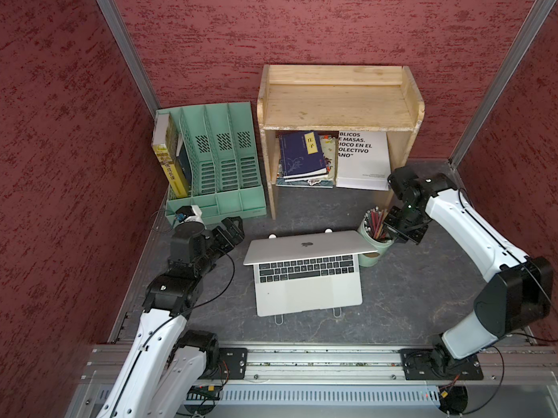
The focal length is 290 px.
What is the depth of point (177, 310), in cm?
49.0
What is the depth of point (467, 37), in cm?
87.9
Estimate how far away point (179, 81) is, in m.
0.996
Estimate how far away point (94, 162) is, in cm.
76.8
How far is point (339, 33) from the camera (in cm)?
86.6
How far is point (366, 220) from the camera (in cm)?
82.7
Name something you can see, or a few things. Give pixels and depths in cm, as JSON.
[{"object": "dark blue book", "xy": [301, 154], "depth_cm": 90.8}, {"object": "yellow book", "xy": [165, 140], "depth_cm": 91.2}]
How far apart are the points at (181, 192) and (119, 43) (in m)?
0.503
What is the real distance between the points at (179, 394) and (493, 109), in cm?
122.6
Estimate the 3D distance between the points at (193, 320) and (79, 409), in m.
0.302
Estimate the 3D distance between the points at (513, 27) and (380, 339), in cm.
98.6
